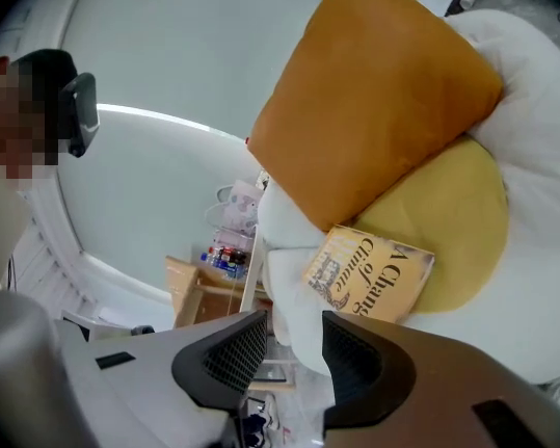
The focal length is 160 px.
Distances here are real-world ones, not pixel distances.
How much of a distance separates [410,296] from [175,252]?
60.60 inches

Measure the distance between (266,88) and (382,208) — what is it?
30.33 inches

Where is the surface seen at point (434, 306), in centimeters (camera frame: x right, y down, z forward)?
(22.2, 11.8, 14.7)

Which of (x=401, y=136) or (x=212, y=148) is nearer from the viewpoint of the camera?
(x=401, y=136)

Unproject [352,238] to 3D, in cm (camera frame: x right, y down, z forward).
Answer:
(15.5, 3.1, 31.3)

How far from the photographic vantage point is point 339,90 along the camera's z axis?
0.194 m

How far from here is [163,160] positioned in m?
0.885

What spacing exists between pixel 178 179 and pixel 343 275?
3.706 ft

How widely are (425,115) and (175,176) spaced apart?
3.997ft

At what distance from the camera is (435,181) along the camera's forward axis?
18.9cm

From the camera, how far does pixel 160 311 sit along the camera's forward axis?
5.024 ft

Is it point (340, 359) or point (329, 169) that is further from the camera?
point (329, 169)

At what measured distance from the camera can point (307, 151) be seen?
299 millimetres

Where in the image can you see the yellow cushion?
[450,220]

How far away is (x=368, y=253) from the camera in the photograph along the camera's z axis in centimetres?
26.3

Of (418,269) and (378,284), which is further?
(378,284)

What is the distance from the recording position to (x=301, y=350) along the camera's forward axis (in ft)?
0.978

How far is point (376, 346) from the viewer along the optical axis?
0.153 feet
